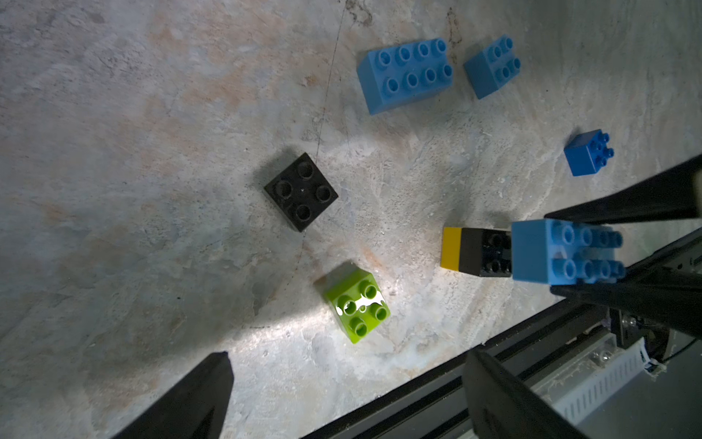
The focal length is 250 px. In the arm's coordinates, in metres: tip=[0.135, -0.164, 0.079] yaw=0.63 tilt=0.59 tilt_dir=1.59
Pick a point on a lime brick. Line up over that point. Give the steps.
Lime brick: at (357, 300)
Going straight down, the gripper lands at: (307, 305)
Gap right in the picture ≈ 0.028 m
Gap up in the picture ≈ 0.006 m
Picture right, in the arm's axes = (cos(yaw), sin(yaw)) = (cos(0.63), sin(0.63)) = (0.808, 0.589)
Picture up, in the arm's axes = (-sin(yaw), cos(yaw)) = (-0.589, 0.808)
Move = gap right * picture right + gap up * picture up = 0.028 * (0.808, 0.589) + 0.006 * (-0.589, 0.808) = (0.019, 0.021) m
Target = tip + move = (0.135, -0.164) + (0.019, 0.021) = (0.154, -0.143) m
Distance to move = sqrt(0.019^2 + 0.021^2) = 0.028 m
Lined up to begin with (within 0.02 m)? 0.028 >= 0.02, so no
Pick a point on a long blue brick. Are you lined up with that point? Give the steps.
Long blue brick: at (403, 74)
Going straight down, the gripper lands at: (307, 305)
Gap right in the picture ≈ 0.062 m
Gap up in the picture ≈ 0.146 m
Picture right, in the arm's axes = (cos(yaw), sin(yaw)) = (cos(0.63), sin(0.63)) = (0.808, 0.589)
Picture up, in the arm's axes = (-sin(yaw), cos(yaw)) = (-0.589, 0.808)
Move = gap right * picture right + gap up * picture up = 0.062 * (0.808, 0.589) + 0.146 * (-0.589, 0.808) = (-0.036, 0.154) m
Target = tip + move = (0.135, -0.164) + (-0.036, 0.154) = (0.099, -0.010) m
Distance to move = sqrt((-0.036)^2 + 0.154^2) = 0.158 m
Lined up (within 0.02 m)? 0.158 >= 0.02, so no
